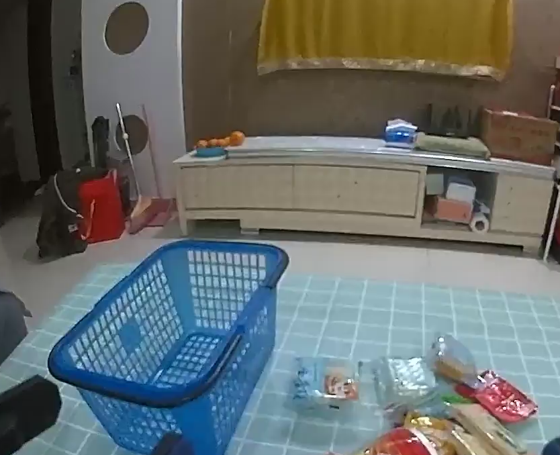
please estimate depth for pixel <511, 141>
5.1 feet

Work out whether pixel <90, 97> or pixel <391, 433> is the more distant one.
Pixel <90, 97>

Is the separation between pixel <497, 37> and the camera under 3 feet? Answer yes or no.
No

